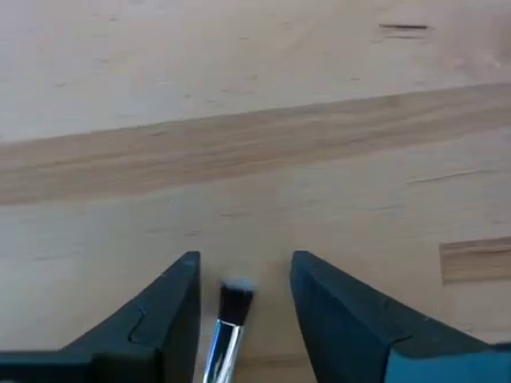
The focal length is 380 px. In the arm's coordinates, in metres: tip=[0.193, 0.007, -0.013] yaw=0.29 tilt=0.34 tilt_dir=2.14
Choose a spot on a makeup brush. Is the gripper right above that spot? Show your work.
Makeup brush: at (227, 331)
Where the gripper would land: (255, 266)
Error right in the picture ≈ -0.008 m
Error up in the picture ≈ -0.020 m
Picture right, in the arm's axes = (cos(yaw), sin(yaw)) = (cos(0.29), sin(0.29)) = (0.958, 0.286)
Picture up, in the arm's axes = (-sin(yaw), cos(yaw)) = (-0.286, 0.958)
Move = error right · picture right + error up · picture up = -0.008 · (0.958, 0.286) + (-0.020) · (-0.286, 0.958) = (-0.002, -0.021) m
Goal = tip + move = (0.193, 0.007) + (-0.002, -0.021) = (0.191, -0.014) m
Length of the move = √((-0.002)² + (-0.021)²) = 0.021 m
Lined up (within 0.02 m)? 0.021 ≥ 0.02, so no
